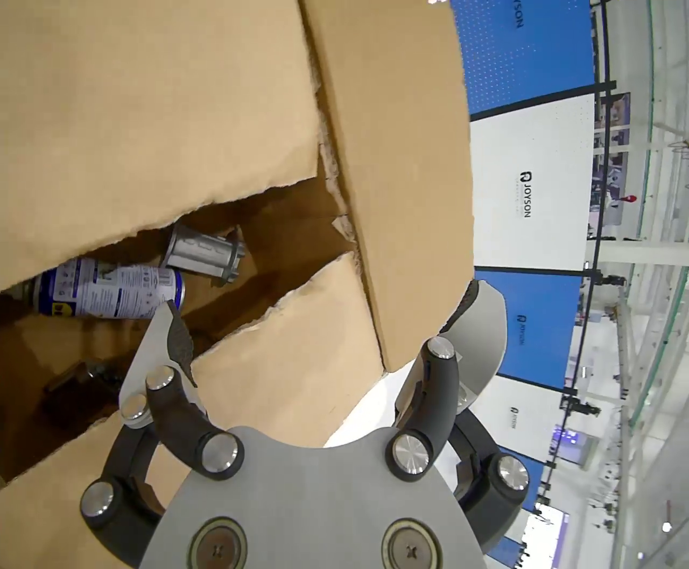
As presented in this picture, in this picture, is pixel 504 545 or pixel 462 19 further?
pixel 504 545

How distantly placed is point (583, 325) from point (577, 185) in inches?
53.19

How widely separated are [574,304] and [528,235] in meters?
0.80

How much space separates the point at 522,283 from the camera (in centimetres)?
254.2

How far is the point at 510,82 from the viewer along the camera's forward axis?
1.91 m

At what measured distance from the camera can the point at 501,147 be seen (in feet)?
7.07

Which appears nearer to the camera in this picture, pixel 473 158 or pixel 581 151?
pixel 581 151

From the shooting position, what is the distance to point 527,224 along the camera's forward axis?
2288mm

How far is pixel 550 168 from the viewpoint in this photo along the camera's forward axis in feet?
6.53

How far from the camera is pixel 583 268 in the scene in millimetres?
2154

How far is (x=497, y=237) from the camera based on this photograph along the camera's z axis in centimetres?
250.7

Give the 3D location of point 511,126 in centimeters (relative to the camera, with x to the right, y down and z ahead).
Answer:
(157.6, -130.7, 203.5)

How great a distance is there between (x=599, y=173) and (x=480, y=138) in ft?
3.10

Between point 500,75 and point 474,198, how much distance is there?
100.5cm

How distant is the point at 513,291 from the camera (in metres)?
2.63

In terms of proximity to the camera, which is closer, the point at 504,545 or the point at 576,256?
the point at 576,256

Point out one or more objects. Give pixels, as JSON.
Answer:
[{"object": "spray can", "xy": [106, 294]}]

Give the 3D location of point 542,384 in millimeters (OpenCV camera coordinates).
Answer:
(2530, 1150, 2850)
